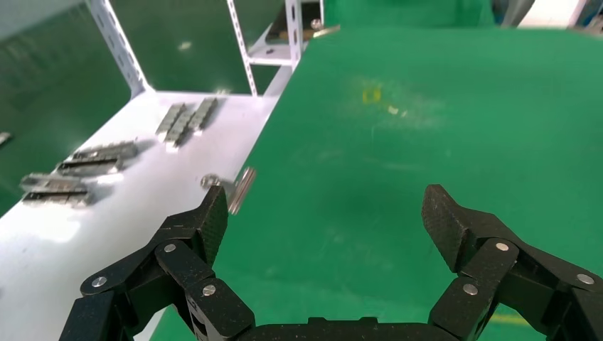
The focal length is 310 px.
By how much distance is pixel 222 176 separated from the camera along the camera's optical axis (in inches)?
21.29

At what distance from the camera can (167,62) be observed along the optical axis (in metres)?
2.333

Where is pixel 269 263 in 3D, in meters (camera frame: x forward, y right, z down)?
(0.320, -0.034, 0.093)

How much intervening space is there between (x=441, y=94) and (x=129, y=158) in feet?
1.865

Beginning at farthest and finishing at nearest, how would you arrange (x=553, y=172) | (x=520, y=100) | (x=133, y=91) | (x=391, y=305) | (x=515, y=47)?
(x=133, y=91)
(x=515, y=47)
(x=520, y=100)
(x=553, y=172)
(x=391, y=305)

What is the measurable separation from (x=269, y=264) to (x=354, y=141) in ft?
0.692

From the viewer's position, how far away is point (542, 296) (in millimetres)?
95

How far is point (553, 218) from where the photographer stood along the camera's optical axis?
328 mm

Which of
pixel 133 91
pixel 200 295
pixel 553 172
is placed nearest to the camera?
pixel 200 295

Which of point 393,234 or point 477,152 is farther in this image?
point 477,152

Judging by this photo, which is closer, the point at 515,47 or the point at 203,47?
the point at 515,47

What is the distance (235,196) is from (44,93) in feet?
5.749

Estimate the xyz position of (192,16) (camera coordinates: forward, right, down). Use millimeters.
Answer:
(2278, -815, -1171)

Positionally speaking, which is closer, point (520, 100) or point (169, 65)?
point (520, 100)

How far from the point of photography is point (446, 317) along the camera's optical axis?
0.249ft

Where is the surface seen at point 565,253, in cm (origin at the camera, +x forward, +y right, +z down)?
(30.1, 25.8, 7.8)

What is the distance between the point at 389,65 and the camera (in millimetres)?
567

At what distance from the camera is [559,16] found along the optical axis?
126.4 centimetres

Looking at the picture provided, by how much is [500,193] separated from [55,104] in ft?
6.541

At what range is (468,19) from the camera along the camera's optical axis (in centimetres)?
105.2

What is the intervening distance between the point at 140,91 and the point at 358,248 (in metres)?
0.690

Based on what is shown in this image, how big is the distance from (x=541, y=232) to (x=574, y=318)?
29.2cm

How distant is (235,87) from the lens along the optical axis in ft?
6.767
